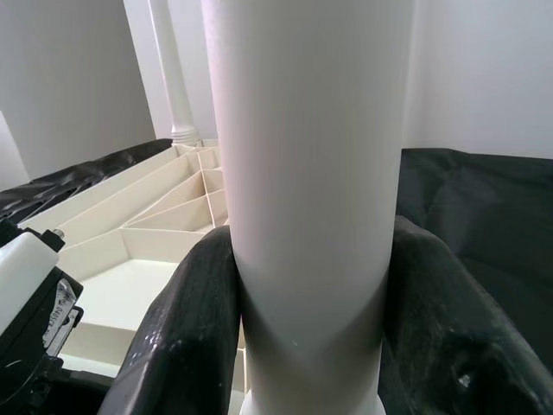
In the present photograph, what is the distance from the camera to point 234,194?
0.068 meters

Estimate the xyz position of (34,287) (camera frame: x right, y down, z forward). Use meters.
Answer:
(-0.075, 0.027, 0.106)

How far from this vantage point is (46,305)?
0.355ft

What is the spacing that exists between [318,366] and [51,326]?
8.8cm

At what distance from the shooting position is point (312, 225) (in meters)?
0.062

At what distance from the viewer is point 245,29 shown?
0.056 metres

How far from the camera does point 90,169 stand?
1.963 feet

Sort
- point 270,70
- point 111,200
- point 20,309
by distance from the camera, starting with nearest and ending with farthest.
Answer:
point 270,70, point 20,309, point 111,200

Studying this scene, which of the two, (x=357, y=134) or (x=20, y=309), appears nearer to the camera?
(x=357, y=134)

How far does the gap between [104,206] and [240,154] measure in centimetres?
37.5

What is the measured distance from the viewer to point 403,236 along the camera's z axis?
73 mm

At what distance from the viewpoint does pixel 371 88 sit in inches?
2.24

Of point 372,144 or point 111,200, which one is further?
point 111,200

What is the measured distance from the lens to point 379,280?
0.228ft

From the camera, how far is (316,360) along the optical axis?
0.236ft

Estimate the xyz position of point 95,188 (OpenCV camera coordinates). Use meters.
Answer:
(-0.218, -0.013, 0.412)

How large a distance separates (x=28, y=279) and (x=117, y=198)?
1.058 feet

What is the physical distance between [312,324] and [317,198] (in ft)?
0.086

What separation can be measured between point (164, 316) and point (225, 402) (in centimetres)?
2.0

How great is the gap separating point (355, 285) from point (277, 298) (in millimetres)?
15

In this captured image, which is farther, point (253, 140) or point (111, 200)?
point (111, 200)

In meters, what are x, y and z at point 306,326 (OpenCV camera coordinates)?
(0.005, 0.025, 0.069)

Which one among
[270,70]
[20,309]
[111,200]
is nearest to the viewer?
[270,70]
